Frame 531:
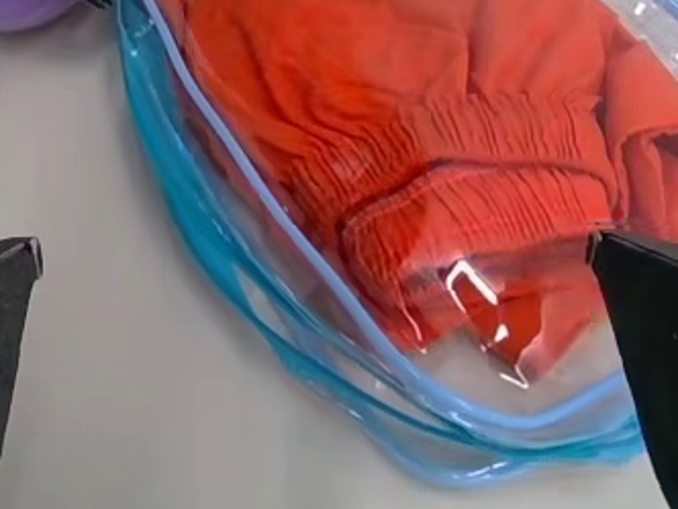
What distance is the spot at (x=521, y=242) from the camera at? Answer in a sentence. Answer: The z-distance from the camera to the spot at (x=521, y=242) is 22.4 cm.
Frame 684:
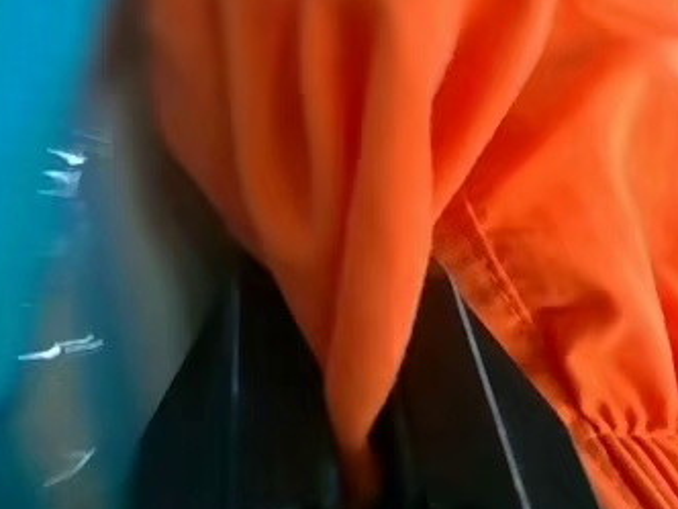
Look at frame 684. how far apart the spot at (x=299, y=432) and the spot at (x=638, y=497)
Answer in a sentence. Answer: The distance of the spot at (x=299, y=432) from the spot at (x=638, y=497) is about 5.3 cm.
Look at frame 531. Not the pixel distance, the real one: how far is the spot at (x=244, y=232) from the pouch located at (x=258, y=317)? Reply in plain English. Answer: Straight-line distance, the spot at (x=244, y=232) to the pouch located at (x=258, y=317): 2.8 cm.
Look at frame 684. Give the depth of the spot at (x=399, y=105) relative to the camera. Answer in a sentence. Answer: The camera's distance to the spot at (x=399, y=105) comes out to 6.3 cm.
